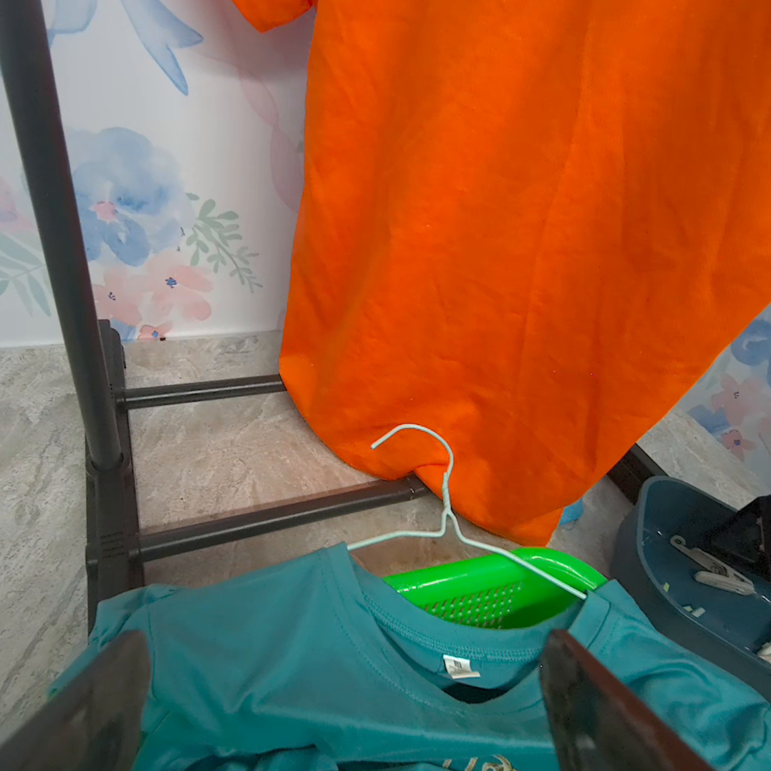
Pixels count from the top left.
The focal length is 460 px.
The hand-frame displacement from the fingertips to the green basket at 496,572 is 10.4 centimetres to the right, 16.6 centimetres down and 16.9 centimetres forward.
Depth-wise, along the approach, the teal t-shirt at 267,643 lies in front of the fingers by 9.9 centimetres.
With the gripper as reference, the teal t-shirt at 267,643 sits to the left.
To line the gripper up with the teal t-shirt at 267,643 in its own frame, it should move 4.2 centimetres to the left and 13.8 centimetres down.
